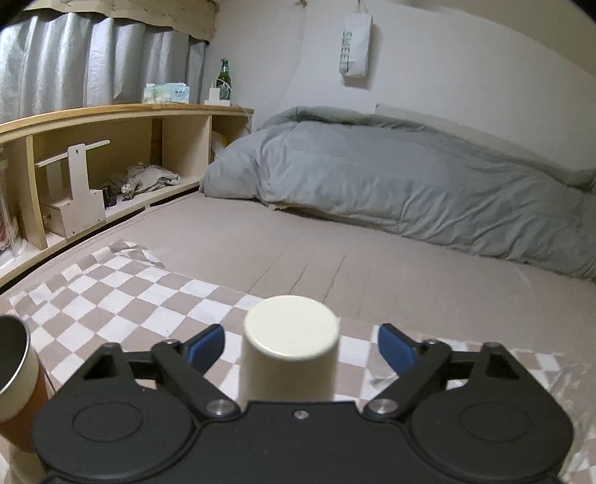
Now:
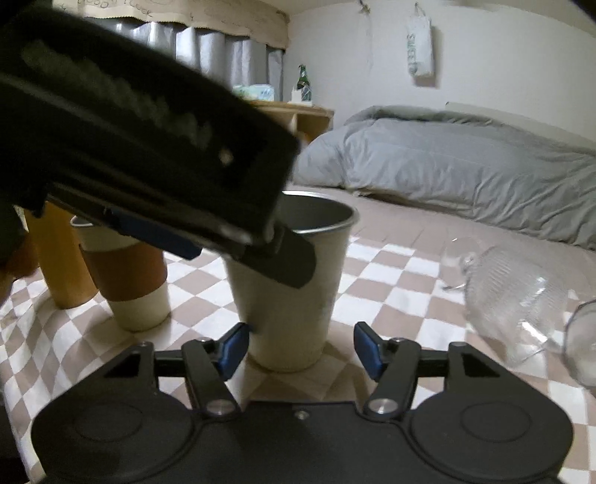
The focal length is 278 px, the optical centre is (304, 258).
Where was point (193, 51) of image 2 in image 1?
[108, 44]
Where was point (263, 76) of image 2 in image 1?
[182, 70]
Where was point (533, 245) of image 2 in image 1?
[464, 264]
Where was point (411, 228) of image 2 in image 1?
[332, 252]
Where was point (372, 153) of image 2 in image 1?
[291, 162]
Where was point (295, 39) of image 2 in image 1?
[221, 30]
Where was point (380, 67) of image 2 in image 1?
[308, 64]
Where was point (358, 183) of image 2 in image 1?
[274, 196]
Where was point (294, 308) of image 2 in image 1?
out of view
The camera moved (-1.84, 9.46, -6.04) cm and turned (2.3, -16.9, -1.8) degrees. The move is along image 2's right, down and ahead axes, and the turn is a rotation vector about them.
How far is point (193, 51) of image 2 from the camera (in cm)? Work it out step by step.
Match in image 1: (108, 44)
Lens distortion: too large to triangulate
Depth ≈ 83.0 cm
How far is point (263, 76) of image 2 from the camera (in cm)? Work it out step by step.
Match in image 1: (182, 70)
Lens distortion: too large to triangulate
Depth ≈ 120.0 cm
